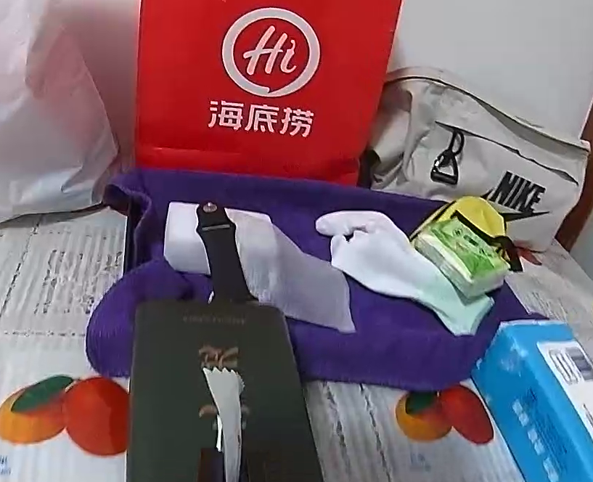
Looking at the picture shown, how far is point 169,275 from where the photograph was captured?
0.943 feet

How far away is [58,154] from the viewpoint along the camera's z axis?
1.061 ft

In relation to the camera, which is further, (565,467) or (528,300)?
(528,300)

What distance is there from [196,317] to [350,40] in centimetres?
30.2

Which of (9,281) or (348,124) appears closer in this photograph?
(9,281)

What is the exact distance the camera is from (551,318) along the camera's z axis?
443mm

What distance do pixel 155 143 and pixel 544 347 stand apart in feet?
1.21

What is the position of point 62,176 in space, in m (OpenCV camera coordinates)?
(-0.191, -0.063, 0.337)

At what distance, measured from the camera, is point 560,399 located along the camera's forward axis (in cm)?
24.0

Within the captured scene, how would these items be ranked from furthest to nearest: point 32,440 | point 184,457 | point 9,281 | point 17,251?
point 17,251, point 9,281, point 32,440, point 184,457

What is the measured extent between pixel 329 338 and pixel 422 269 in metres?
0.14

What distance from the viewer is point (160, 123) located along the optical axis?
1.286 ft

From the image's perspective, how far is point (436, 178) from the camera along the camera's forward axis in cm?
47.7

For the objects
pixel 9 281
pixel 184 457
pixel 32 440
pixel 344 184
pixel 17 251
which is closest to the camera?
pixel 184 457

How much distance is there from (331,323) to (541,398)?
0.15m

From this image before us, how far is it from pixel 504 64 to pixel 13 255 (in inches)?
25.91

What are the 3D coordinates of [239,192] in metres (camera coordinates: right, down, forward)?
(-0.052, -0.047, 0.417)

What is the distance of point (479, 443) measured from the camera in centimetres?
26.8

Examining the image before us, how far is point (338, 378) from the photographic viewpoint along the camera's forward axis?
272 mm

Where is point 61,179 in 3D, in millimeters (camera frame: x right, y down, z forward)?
(-192, -60, 336)

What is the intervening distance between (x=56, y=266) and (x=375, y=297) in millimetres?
255

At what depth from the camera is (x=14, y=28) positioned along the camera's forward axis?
23.7 cm

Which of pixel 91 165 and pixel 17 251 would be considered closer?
pixel 17 251
